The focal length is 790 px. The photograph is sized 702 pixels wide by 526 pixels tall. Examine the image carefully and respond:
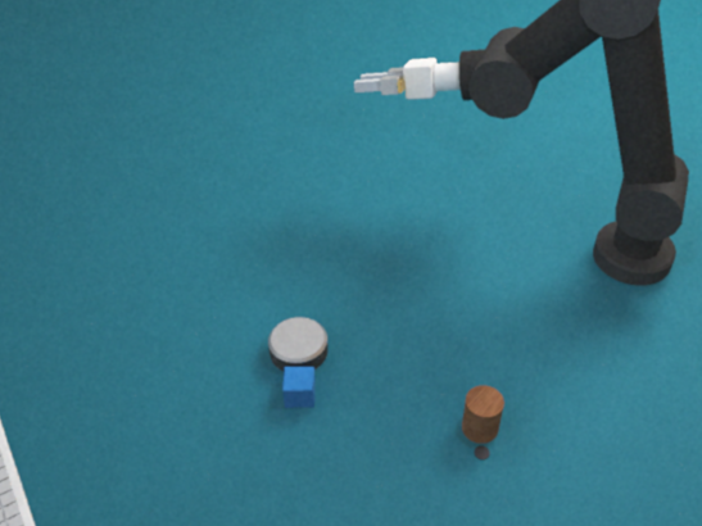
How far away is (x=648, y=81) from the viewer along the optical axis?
1.050m

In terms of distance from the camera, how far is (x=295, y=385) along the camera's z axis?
1077 millimetres

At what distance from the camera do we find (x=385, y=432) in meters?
1.069

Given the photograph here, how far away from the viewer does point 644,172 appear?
3.729 feet

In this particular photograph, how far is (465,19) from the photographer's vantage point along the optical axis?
187.5cm

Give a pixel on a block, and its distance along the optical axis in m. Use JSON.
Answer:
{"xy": [299, 386], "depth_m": 1.076}

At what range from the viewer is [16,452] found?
1060mm

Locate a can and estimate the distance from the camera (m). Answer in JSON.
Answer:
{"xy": [298, 344], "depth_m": 1.136}

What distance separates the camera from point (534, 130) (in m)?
1.557

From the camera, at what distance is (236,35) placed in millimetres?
1834

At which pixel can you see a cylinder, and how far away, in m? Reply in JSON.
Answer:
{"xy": [483, 413], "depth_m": 1.013}
